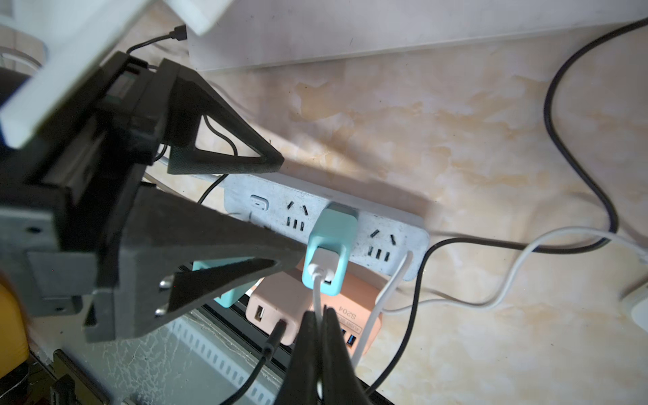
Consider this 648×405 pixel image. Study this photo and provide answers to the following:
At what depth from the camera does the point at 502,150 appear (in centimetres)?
15.8

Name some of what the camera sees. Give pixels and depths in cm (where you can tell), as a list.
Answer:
- teal laptop charger [329,245]: 14.0 cm
- white cable [317,290]
- grey power strip [385,223]: 16.9 cm

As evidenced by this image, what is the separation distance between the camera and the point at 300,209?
0.190 meters

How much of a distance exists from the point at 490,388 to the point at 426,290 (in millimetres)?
99

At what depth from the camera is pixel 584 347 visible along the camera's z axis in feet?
0.554

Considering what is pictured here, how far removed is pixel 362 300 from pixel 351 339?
0.119ft

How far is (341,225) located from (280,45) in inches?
5.45

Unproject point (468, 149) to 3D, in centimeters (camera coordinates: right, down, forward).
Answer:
(11.0, -3.2, 16.5)

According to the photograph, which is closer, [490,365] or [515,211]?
[515,211]

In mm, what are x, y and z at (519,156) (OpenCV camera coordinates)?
(140, -26, 156)

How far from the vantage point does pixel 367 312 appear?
0.188 meters

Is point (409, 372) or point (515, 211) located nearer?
point (515, 211)

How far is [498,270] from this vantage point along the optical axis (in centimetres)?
17.6

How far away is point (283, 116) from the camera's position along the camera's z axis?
20.6 cm

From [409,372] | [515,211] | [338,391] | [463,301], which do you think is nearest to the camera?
[338,391]

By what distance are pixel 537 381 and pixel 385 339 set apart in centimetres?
11.9

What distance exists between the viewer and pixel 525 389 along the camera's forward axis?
0.622ft

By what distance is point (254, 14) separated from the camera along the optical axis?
180mm
